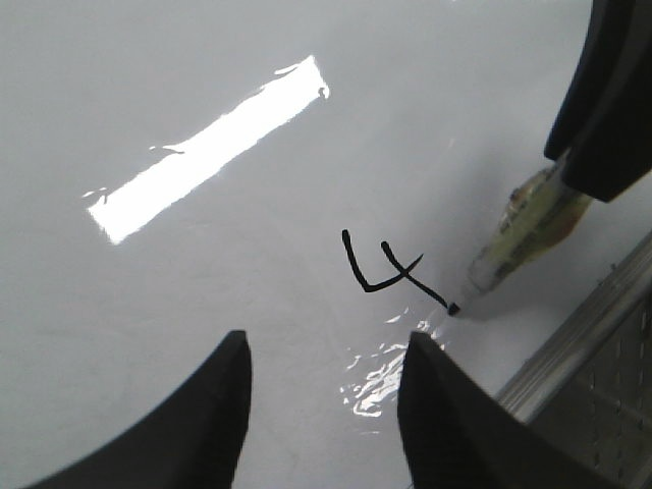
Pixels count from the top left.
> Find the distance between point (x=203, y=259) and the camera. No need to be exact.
9 inches.
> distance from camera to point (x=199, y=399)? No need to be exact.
3 inches.
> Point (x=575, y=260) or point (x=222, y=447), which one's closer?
Point (x=222, y=447).
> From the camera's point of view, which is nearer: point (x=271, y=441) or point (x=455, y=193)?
Point (x=271, y=441).
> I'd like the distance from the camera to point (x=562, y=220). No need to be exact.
8 inches.
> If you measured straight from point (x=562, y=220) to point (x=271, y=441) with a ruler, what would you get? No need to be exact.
6 inches.
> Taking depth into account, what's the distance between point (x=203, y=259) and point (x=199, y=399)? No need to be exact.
6 inches.
